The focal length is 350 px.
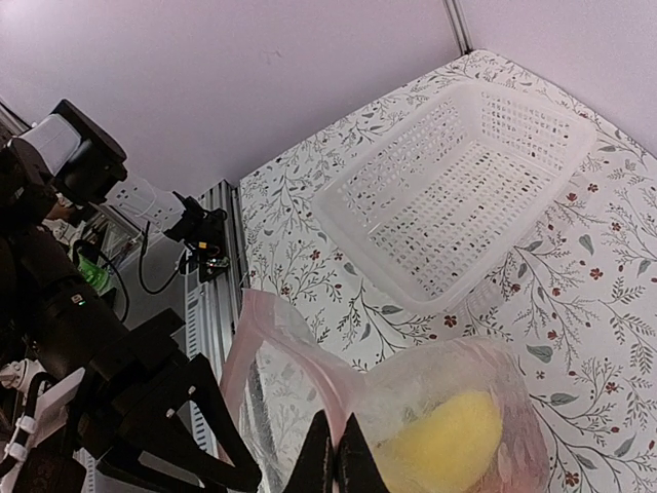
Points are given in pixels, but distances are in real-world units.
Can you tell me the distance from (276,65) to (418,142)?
0.402m

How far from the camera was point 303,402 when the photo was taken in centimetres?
43.7

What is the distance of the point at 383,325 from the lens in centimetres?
45.3

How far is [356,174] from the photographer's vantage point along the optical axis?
0.506 meters

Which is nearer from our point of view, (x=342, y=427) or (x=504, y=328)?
(x=342, y=427)

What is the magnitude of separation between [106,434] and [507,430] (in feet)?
1.049

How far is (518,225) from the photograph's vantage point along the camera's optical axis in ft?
1.129

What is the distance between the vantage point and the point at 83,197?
1.257ft

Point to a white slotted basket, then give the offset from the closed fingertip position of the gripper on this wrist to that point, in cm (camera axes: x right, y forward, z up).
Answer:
(462, 196), offset (20.2, 41.6, 12.6)

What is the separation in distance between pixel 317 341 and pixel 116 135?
66.0cm

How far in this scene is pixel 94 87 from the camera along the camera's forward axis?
23.73 inches

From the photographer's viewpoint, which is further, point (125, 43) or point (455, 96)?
point (125, 43)

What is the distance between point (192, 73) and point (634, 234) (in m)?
0.858

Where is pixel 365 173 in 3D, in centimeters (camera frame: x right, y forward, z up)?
(5.4, 51.3, 10.6)

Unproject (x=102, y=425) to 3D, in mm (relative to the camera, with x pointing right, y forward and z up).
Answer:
(-111, 129, -88)

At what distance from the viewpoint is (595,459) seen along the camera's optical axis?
239 mm

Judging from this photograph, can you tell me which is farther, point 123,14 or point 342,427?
point 123,14

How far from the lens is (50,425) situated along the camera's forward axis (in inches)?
4.26
